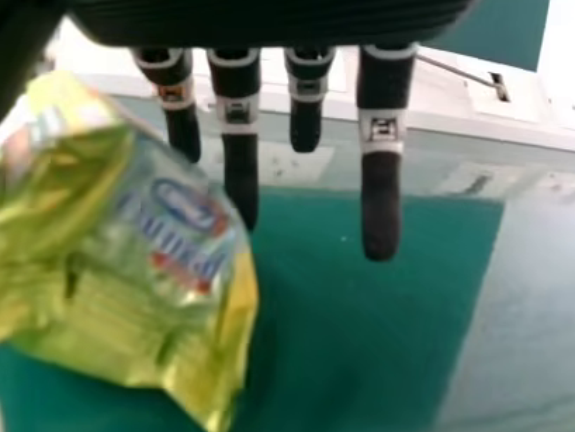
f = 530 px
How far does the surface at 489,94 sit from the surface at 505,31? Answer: 12.9 centimeters
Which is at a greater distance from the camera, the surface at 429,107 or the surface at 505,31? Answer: The surface at 505,31
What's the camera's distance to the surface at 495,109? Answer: 65.0 centimeters
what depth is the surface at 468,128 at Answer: 63.3 centimeters
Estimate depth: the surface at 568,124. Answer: 69.5 centimeters
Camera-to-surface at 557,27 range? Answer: 74.1 centimeters
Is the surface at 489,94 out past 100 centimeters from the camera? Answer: Nope
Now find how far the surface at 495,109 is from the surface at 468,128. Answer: 5.6 centimeters
